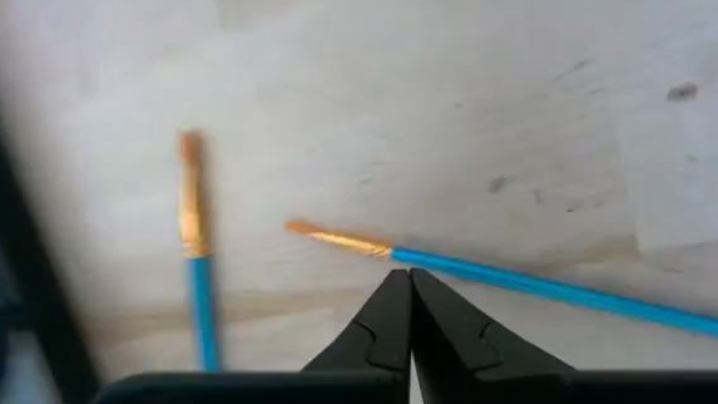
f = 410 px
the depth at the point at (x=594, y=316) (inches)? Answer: 4.5 inches.
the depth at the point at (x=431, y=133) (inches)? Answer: 4.7 inches.
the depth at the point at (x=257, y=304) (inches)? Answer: 6.1 inches.
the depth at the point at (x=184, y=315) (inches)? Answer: 6.7 inches.
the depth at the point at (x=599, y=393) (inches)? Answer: 1.4 inches.
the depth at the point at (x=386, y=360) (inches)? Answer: 2.4 inches.
